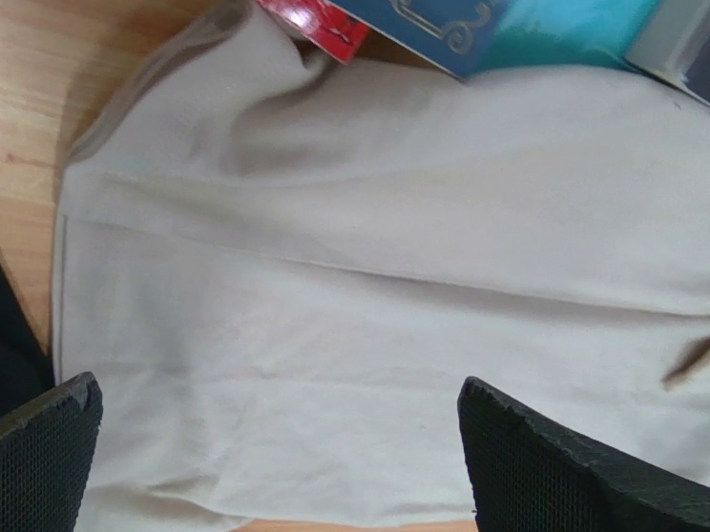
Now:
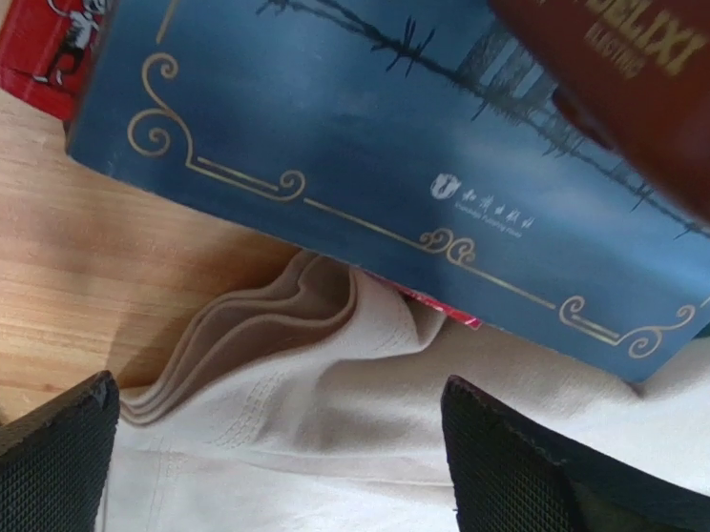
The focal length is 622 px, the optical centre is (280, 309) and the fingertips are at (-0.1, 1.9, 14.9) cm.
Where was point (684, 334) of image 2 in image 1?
[486, 31]
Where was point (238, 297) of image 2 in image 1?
[161, 57]
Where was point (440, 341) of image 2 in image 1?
[320, 76]
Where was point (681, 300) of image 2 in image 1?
out of view
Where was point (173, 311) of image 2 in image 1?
[109, 71]
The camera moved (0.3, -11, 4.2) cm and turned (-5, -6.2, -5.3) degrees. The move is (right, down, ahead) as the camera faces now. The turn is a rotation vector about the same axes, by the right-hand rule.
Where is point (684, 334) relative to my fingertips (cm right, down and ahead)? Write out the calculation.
Match in image 1: (486, 31)
Lens distortion: small
With the camera's turn undone = (486, 31) rotated by (5, 6.2, 5.3) degrees = (605, -26)
Shift in y = -26 - 334 = -360 px
Pixels from centre = -26 - 309 = -335 px
Depth = (focal length * move down - pixels from centre * move ahead) / shift = (622 * (-11) - (-335) * 4.2) / (-360) = (-6842 - (-1407)) / (-360) = -5435 / (-360) = 15.1 cm
Right of the camera = (x - centre x) * depth / focal length = (684 - 280) * 15.1 / 622 = 9.8 cm
Down from the camera = (y - centre y) * depth / focal length = (334 - 309) * 15.1 / 622 = 0.6 cm
Offset = (right, down, depth) - fingertips = (9.8, 0.6, 15.1) - (-0.1, 1.9, 14.9) = (9.9, -1.3, 0.2) cm
Would closing now pinch that exact spot? no
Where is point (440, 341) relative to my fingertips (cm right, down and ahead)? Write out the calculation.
Match in image 1: (320, 76)
Lens distortion: small
With the camera's turn undone = (320, 76) rotated by (5, 6.2, 5.3) degrees = (416, 16)
Shift in y = 16 - 341 = -325 px
Pixels from centre = 16 - 309 = -293 px
Depth = (focal length * move down - pixels from centre * move ahead) / shift = (622 * (-11) - (-293) * 4.2) / (-325) = (-6842 - (-1230.6)) / (-325) = -5611.4 / (-325) = 17.3 cm
Right of the camera = (x - centre x) * depth / focal length = (440 - 280) * 17.3 / 622 = 4.5 cm
Down from the camera = (y - centre y) * depth / focal length = (341 - 309) * 17.3 / 622 = 0.9 cm
Offset = (right, down, depth) - fingertips = (4.5, 0.9, 17.3) - (-0.1, 1.9, 14.9) = (4.6, -1.0, 2.4) cm
Would closing now pinch that exact spot? no
